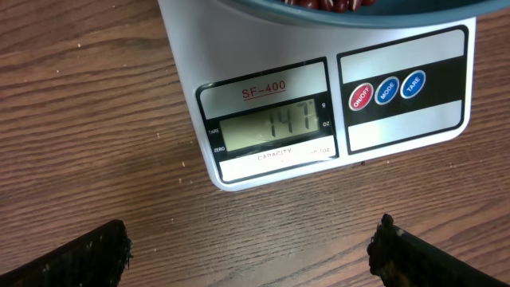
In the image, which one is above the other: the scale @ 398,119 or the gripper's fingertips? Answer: The scale @ 398,119 appears above the gripper's fingertips in the image.
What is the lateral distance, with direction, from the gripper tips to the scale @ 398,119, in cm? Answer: That's 8.0 centimetres right.
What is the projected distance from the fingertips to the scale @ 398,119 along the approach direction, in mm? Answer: 65 millimetres.
